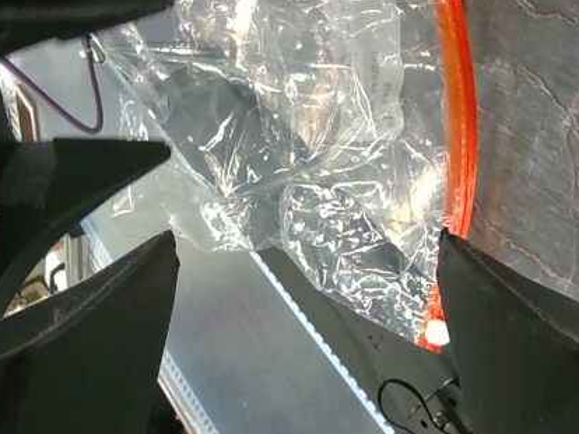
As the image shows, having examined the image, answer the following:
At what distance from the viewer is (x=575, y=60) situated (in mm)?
219

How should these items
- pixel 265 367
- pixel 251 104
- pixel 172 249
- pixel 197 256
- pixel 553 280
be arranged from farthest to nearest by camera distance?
1. pixel 197 256
2. pixel 265 367
3. pixel 251 104
4. pixel 553 280
5. pixel 172 249

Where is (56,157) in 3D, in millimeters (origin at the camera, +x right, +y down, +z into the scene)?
(-118, -30, 280)

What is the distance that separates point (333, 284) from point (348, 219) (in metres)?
0.044

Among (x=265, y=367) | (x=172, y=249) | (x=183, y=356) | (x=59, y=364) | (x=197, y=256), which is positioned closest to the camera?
(x=59, y=364)

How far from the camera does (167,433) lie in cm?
101.9

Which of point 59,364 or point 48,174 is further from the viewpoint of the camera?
point 48,174

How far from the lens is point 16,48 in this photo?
7.48 inches

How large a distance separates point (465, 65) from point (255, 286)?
322mm

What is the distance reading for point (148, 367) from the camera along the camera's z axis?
129 millimetres

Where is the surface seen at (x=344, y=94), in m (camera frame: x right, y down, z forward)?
(0.034, -0.076, 0.332)

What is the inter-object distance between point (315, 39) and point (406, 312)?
174 millimetres

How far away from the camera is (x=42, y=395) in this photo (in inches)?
3.13

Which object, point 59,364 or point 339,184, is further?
point 339,184

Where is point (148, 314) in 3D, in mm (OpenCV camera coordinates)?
(-32, 22, 128)

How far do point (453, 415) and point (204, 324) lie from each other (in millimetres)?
354

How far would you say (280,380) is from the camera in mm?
539

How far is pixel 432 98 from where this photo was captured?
28.3 centimetres

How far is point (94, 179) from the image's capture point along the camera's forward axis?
0.902 feet

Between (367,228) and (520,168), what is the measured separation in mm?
112

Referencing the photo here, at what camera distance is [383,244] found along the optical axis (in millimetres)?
333

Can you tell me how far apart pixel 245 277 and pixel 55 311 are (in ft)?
1.398

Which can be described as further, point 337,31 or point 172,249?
point 337,31
